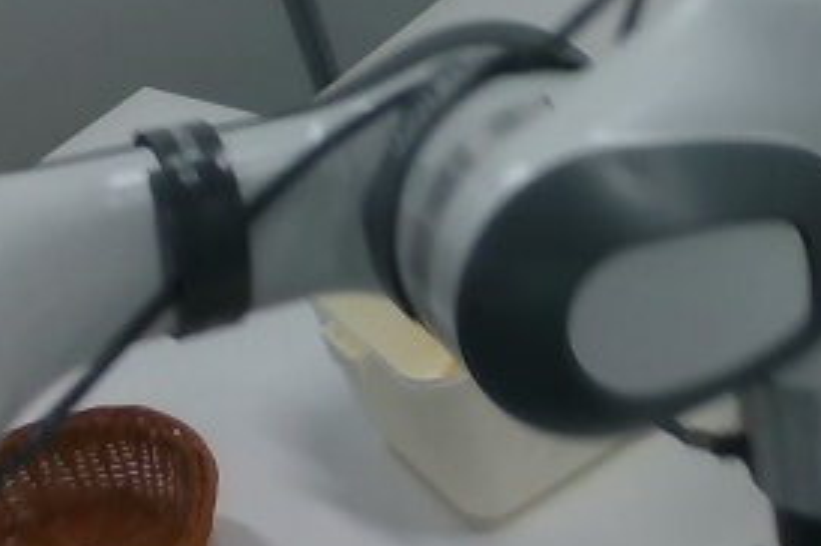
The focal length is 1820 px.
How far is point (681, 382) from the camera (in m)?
0.494
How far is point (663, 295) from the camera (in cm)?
48.6
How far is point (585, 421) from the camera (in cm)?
50.1
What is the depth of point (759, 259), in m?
0.492
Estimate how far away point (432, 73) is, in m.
0.569
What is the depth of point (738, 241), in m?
0.488
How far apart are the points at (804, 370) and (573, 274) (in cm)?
9.9
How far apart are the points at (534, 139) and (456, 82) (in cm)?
6.6
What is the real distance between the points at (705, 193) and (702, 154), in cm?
1.2
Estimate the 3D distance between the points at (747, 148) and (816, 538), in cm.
14.7
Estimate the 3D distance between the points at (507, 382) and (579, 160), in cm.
6.4
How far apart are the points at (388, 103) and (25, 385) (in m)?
0.138
